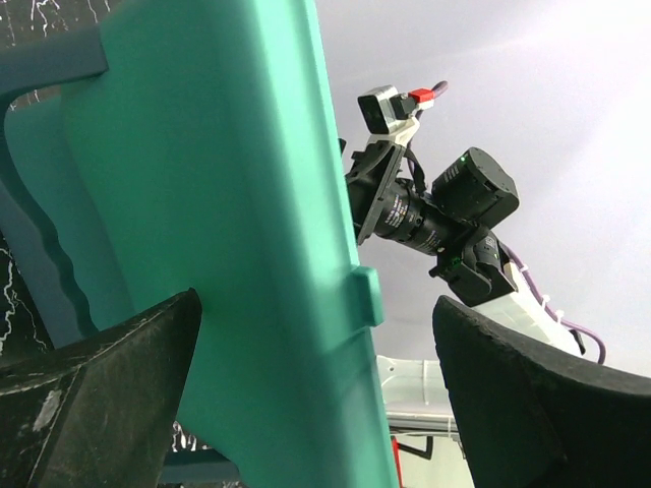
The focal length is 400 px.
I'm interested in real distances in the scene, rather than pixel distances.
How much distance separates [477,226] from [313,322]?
315mm

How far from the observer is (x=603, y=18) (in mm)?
703

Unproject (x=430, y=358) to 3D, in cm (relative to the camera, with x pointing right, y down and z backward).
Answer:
(26.5, 26.3, -93.5)

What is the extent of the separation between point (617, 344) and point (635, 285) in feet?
0.419

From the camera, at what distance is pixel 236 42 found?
11.0cm

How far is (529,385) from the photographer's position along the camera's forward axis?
0.255 ft

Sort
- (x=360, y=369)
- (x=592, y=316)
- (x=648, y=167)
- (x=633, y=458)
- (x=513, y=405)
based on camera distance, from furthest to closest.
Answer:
(x=592, y=316), (x=648, y=167), (x=360, y=369), (x=513, y=405), (x=633, y=458)

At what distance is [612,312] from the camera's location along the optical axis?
79.2cm

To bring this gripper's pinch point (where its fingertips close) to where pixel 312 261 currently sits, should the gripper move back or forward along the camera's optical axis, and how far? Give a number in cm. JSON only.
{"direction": "back", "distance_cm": 2.2}

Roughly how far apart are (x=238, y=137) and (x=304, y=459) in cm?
12.0

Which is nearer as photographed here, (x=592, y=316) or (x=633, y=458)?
(x=633, y=458)

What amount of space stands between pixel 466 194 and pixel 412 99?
10.0cm

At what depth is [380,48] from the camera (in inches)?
32.18

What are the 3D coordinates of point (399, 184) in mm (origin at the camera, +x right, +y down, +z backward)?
(79, -61, -391)

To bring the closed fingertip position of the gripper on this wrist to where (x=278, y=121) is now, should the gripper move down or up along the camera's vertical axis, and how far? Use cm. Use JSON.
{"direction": "up", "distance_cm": 5.5}

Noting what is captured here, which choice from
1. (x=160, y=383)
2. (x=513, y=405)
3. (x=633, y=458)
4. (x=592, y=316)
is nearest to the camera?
(x=633, y=458)

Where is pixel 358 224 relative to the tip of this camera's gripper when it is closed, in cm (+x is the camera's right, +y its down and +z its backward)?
(3.6, -3.8, -19.2)

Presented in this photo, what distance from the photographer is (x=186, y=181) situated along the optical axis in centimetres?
14.4

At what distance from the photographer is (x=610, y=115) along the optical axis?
0.726 meters

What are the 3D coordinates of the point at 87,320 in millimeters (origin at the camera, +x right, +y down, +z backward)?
(-140, 45, -241)

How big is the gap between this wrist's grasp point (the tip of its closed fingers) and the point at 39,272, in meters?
0.194

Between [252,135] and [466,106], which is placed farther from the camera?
[466,106]

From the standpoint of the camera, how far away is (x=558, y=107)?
0.750 m

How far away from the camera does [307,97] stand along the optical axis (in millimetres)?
119

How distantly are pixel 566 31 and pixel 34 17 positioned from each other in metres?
0.824

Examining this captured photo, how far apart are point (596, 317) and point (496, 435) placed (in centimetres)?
89.2

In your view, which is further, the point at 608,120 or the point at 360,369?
the point at 608,120
